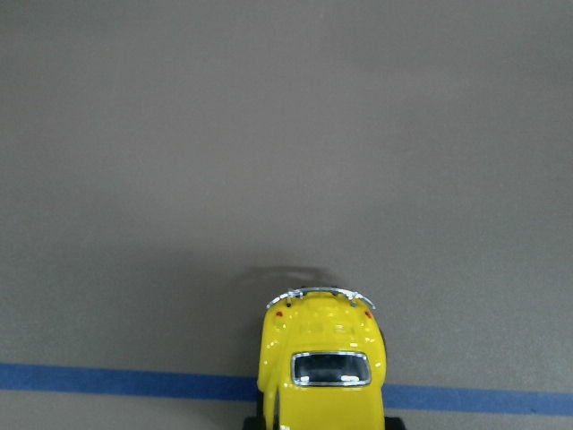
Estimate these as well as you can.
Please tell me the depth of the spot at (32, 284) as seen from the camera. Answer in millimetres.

164 millimetres

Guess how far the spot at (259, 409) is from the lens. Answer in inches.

6.4 inches

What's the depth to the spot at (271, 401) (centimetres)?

13.3 centimetres

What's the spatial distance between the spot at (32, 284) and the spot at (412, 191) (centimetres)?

15.9 centimetres

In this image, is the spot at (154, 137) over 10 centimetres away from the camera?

yes

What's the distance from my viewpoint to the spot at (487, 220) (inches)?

7.0 inches

